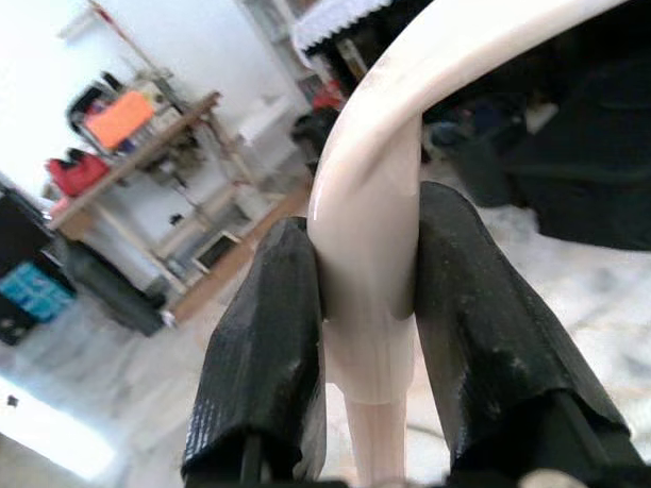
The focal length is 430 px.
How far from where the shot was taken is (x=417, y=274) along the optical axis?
0.260 feet

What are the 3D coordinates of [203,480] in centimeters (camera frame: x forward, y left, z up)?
(8.0, 2.3, -4.4)

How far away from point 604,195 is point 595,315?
0.834 ft

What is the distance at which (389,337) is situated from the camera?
91 millimetres

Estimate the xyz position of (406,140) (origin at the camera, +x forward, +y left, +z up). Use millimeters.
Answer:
(68, -13, 17)

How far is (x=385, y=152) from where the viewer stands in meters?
0.067

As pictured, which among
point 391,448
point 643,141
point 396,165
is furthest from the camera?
point 643,141

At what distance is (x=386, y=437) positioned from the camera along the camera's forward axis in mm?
127

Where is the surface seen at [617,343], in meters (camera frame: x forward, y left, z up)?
(0.845, -0.576, -0.197)

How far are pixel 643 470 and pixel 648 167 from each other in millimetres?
947

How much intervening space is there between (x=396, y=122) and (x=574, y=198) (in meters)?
1.056

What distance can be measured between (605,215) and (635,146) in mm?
153

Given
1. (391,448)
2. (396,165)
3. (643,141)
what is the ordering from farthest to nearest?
1. (643,141)
2. (391,448)
3. (396,165)

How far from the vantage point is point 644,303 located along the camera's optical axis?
871mm

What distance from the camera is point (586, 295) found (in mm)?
945

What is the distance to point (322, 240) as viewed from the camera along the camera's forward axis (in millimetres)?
76

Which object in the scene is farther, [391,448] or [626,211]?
[626,211]

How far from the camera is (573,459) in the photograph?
2.99 inches

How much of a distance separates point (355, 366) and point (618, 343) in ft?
3.125

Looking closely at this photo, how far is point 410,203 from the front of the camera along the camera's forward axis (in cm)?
7.3

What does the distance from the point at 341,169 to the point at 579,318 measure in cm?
102.2

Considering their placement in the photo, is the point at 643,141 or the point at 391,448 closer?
the point at 391,448
